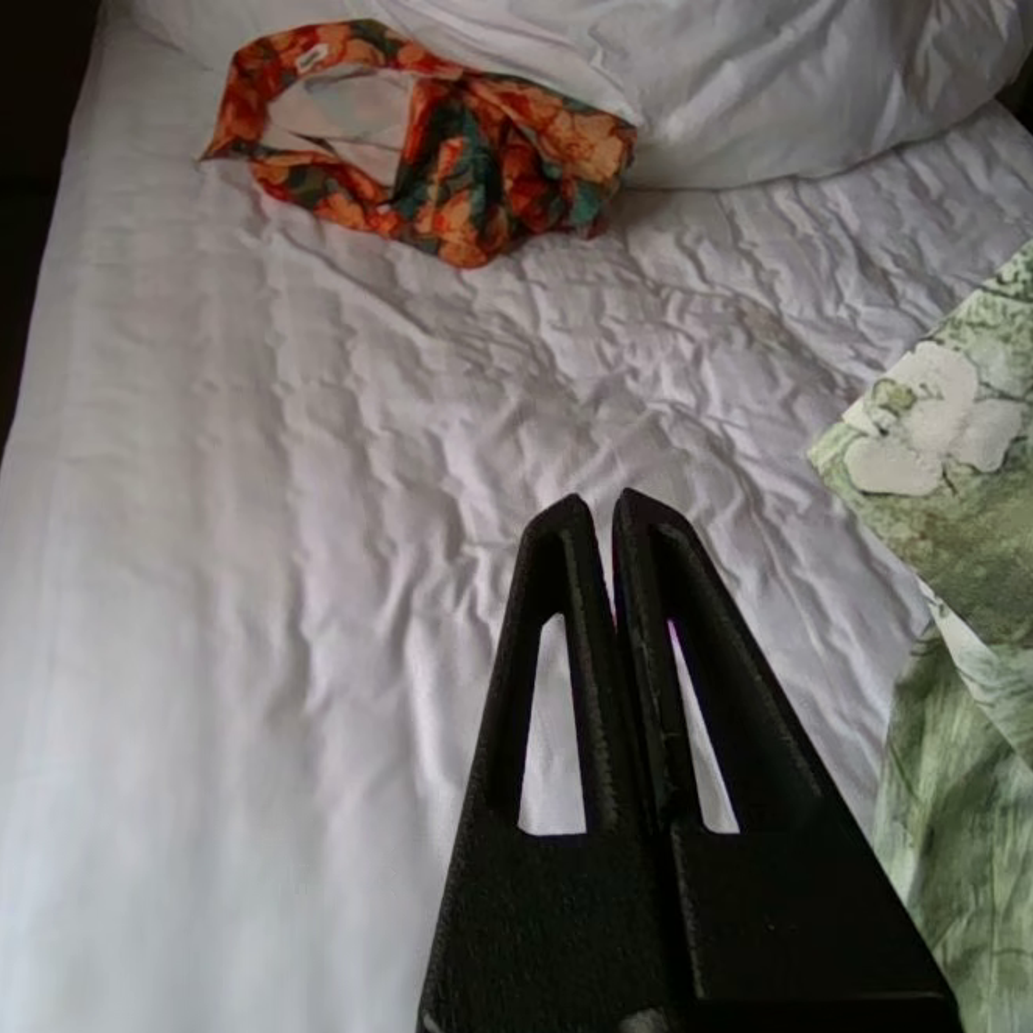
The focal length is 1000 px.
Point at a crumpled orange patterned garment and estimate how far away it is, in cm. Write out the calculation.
Pixel: (426, 133)
Edges: (384, 235), (452, 61)
Size in the image = sqrt((452 - 384)^2 + (235 - 61)^2) = 187 px
Actual size: about 18.9 cm
Depth = focal length * actual size / size in the image = 1000 * 18.9 / 187 = 101.1 cm
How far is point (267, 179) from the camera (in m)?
1.039
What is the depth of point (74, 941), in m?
0.558
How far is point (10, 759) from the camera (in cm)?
63.0
